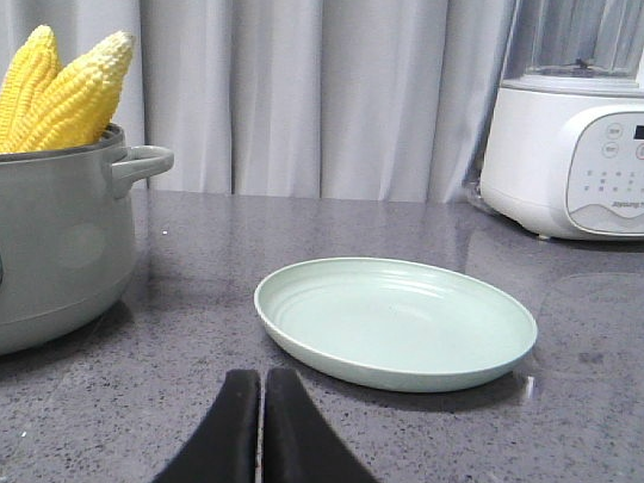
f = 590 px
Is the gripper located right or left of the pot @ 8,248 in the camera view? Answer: right
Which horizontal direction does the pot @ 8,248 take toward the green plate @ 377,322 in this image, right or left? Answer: right
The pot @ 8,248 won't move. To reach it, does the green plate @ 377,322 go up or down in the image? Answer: up
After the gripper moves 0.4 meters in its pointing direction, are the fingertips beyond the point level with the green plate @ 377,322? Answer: Yes
